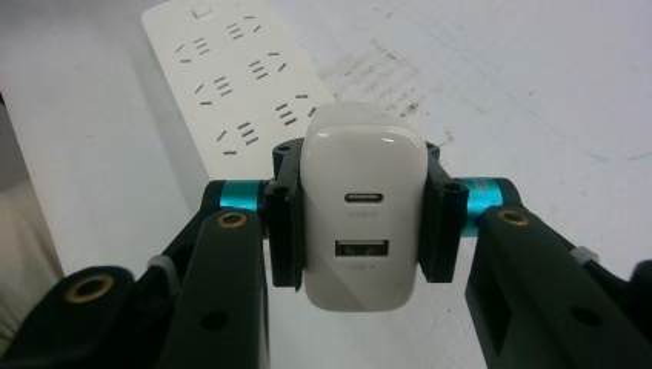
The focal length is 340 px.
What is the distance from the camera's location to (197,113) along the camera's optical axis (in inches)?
8.12

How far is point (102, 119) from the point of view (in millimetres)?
249

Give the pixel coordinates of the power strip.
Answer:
[239,85]

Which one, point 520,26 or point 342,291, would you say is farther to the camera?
point 520,26

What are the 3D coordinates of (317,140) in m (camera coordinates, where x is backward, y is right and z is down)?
(-0.087, -0.002, -0.011)

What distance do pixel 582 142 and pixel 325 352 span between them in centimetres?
20.3

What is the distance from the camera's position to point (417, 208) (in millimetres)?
92

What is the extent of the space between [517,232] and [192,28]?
0.249 meters

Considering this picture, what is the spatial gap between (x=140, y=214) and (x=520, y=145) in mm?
247

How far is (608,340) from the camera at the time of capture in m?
0.046

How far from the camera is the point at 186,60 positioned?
226 mm

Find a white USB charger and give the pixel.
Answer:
[362,208]

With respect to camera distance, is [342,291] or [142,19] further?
[142,19]

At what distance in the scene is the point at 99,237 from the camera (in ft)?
0.684

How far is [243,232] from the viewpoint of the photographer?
0.233ft

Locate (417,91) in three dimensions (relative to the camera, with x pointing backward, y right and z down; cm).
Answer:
(-23.7, 6.5, -6.6)

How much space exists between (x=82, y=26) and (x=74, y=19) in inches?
0.61

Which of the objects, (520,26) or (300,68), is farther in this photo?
(520,26)

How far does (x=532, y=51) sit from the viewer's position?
0.245 m
